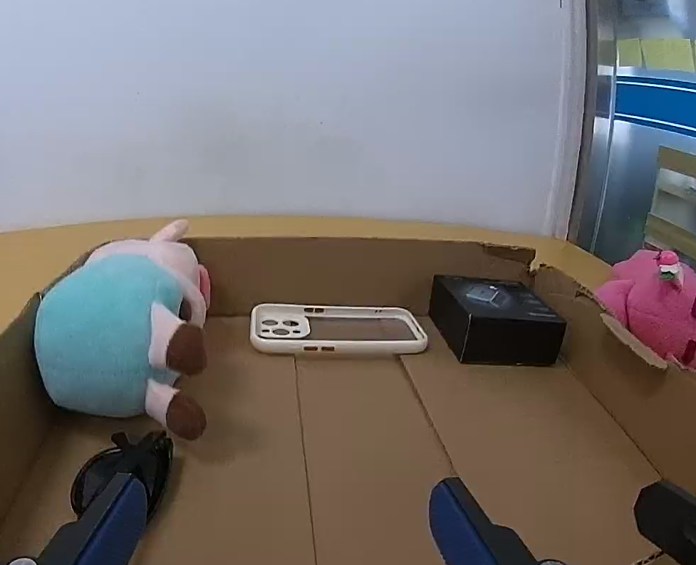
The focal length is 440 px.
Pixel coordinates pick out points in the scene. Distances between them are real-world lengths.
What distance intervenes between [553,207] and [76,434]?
1067 mm

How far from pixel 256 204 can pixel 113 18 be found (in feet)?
1.661

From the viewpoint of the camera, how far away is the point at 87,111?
2.369 ft

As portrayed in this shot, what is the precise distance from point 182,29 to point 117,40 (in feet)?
0.433

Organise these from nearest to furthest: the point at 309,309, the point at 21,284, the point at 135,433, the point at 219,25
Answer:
1. the point at 135,433
2. the point at 309,309
3. the point at 21,284
4. the point at 219,25

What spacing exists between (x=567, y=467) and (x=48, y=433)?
0.345 m

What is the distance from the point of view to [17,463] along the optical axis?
17.8cm

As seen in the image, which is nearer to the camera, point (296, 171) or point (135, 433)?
point (135, 433)

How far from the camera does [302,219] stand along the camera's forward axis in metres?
0.857

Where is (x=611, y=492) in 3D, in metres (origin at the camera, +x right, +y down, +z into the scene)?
(0.182, 0.127, 0.228)

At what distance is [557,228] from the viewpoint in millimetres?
1017

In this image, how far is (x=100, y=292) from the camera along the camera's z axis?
21.4 cm

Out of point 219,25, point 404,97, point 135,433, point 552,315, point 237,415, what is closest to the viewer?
point 135,433

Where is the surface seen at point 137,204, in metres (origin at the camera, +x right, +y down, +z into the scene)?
(-0.421, -0.173, 0.815)

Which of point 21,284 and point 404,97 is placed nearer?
point 21,284

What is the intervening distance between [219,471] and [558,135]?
1041 millimetres

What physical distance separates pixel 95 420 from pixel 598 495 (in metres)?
0.334

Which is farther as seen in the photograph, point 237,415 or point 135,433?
point 237,415

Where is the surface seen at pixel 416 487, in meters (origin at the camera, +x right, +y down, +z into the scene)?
(0.042, 0.114, 0.227)

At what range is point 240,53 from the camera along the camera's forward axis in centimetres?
75.5

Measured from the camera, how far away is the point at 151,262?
0.846ft

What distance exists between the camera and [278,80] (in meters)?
0.790

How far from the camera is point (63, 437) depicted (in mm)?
220
